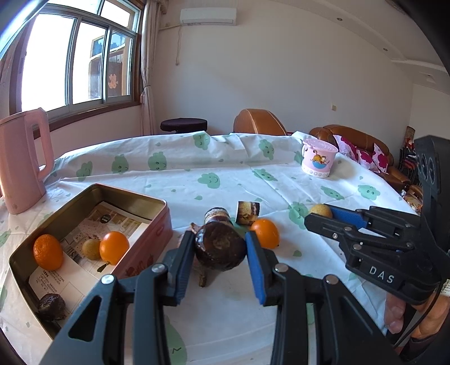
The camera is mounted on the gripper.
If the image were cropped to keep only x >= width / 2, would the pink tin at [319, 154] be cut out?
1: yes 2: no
2
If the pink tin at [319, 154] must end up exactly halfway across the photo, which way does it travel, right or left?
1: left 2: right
1
